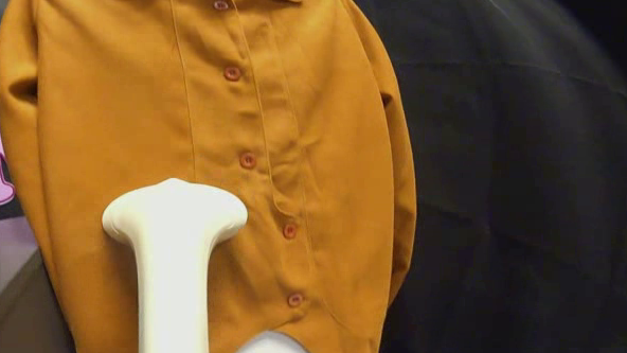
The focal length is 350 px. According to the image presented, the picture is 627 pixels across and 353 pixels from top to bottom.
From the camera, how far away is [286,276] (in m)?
0.347

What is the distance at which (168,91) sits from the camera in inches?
12.01

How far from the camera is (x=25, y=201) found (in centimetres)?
23.1

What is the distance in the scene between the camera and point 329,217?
38.1 centimetres

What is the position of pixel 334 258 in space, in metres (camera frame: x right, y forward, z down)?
(0.025, 0.382, 0.101)

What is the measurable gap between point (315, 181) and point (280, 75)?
0.133 m

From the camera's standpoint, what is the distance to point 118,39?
283 mm

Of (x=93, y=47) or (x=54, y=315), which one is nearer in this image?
(x=54, y=315)

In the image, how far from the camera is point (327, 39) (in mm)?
384

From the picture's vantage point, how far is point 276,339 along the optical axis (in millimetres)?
348

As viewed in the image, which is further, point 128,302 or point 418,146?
point 418,146

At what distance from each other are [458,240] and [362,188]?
1.623ft

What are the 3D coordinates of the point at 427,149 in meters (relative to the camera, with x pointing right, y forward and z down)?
(0.295, 0.860, -0.092)

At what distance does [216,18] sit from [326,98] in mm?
149

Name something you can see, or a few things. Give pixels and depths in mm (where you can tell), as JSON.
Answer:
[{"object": "garment steamer", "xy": [172, 298]}, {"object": "hanging shirt", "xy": [128, 86], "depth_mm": 287}]

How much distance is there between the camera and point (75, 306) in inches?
8.99

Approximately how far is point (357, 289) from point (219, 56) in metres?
0.330
